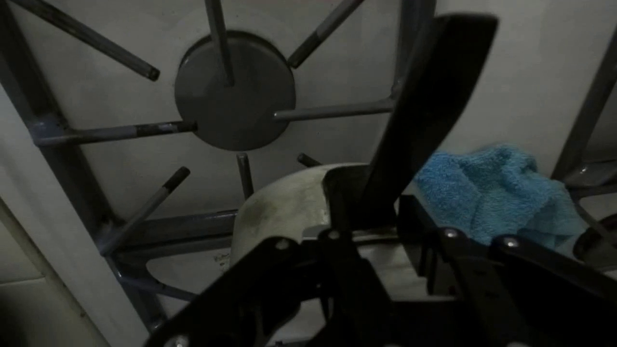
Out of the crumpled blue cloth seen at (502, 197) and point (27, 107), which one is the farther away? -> Looks like the crumpled blue cloth seen at (502, 197).
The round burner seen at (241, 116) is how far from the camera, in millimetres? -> 250 mm or so.
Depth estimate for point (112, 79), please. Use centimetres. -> The depth is 24.2 cm.
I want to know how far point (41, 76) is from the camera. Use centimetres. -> Looks like 23.0 cm.
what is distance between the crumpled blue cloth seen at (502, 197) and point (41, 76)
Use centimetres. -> Around 35.0 cm.
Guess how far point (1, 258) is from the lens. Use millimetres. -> Depth: 281 mm.
